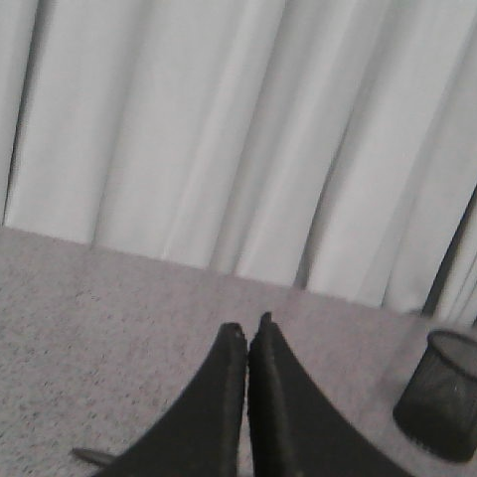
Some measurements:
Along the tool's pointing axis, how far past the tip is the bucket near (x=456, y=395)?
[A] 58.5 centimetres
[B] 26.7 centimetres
[B]
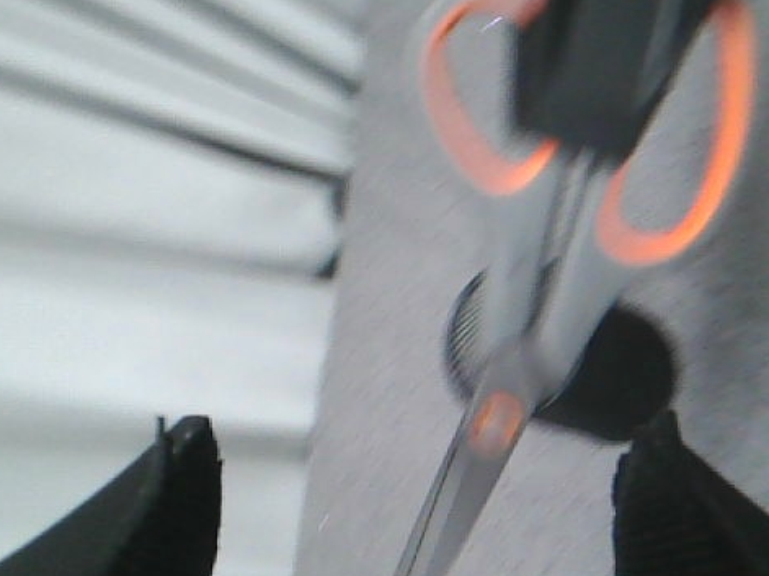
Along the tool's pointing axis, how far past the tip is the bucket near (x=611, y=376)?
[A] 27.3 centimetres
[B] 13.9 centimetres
[A]
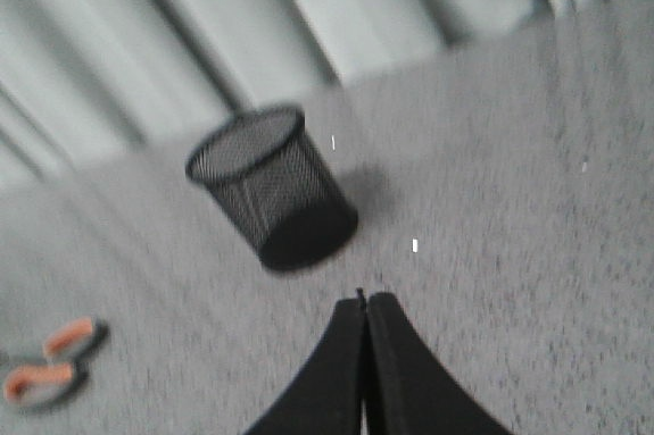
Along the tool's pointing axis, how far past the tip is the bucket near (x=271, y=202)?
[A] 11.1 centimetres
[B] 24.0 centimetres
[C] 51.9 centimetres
[B]
